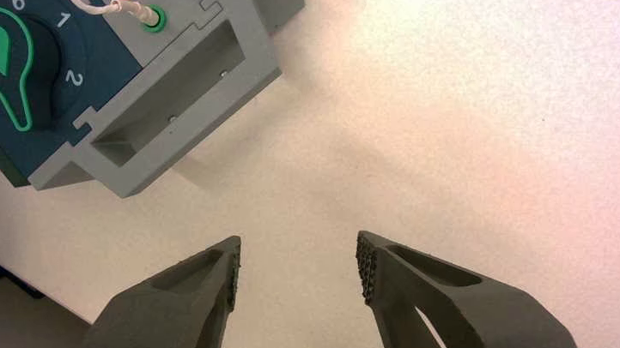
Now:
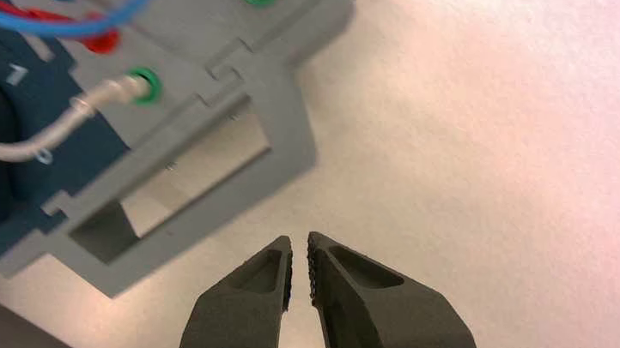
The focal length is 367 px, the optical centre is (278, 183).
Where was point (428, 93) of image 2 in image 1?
[373, 52]
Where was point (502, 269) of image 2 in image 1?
[453, 198]
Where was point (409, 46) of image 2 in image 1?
[355, 18]
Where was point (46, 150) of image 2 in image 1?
[80, 74]
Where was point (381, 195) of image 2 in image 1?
[345, 140]
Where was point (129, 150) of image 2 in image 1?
[143, 69]
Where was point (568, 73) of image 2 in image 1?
[476, 30]
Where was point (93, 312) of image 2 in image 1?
[97, 273]
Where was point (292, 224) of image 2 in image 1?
[273, 171]
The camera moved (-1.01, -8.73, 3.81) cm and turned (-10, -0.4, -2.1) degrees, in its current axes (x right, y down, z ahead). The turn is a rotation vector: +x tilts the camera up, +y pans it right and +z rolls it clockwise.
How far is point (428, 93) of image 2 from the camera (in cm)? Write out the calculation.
Same point in image 1: (373, 52)
Lens distortion: small
Without the rotation = (373, 52) rotated by (10, 0.4, 2.1) degrees = (390, -22)
Parallax in y = -22 - 93 = -115 px
Pixels from centre = -22 - 183 = -205 px
Depth = (focal length · move down - pixels from centre · move ahead) / parallax = (367 · (-8.73) - (-205) · 3.81) / (-115) = (-3203.91 - (-781.05)) / (-115) = -2422.86 / (-115) = 21.1 cm
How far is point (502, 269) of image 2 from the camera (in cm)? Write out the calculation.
Same point in image 1: (453, 198)
Lens distortion: small
Without the rotation = (453, 198) rotated by (10, 0.4, 2.1) degrees = (458, 140)
Parallax in y = 140 - 269 = -129 px
Pixels from centre = 140 - 183 = -43 px
Depth = (focal length · move down - pixels from centre · move ahead) / parallax = (367 · (-8.73) - (-43) · 3.81) / (-129) = (-3203.91 - (-163.83)) / (-129) = -3040.08 / (-129) = 23.6 cm
